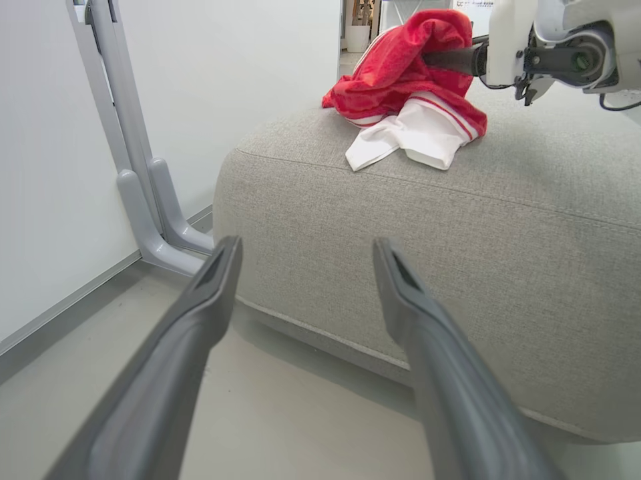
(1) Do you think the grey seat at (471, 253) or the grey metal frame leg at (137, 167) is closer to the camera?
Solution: The grey seat.
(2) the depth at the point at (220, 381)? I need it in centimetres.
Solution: 46.8 centimetres.
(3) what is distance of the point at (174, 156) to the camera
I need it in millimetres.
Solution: 613 millimetres.
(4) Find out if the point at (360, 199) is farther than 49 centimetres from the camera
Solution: Nope.
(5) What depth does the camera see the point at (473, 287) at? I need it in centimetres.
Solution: 29.3 centimetres.
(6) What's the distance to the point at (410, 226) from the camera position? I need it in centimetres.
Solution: 30.1 centimetres.
